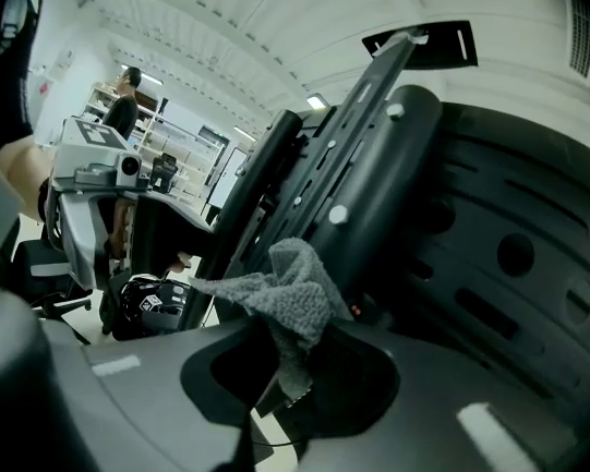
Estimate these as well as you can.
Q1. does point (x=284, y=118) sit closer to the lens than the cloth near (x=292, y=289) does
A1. No.

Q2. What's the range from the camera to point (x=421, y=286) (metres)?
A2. Approximately 0.101 metres.

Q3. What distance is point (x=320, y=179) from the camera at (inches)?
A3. Approximately 7.6 inches.

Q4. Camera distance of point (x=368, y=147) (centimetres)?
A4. Approximately 10.5 centimetres.

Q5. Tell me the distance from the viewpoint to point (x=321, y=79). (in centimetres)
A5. Approximately 150.8 centimetres.

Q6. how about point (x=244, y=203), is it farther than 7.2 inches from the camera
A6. Yes.

